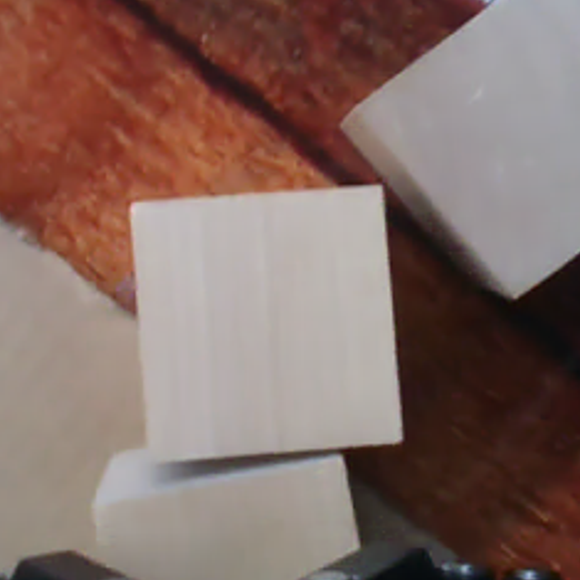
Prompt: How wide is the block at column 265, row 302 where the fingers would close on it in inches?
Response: 2.3 inches

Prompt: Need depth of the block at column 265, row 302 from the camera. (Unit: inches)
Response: 10.1 inches

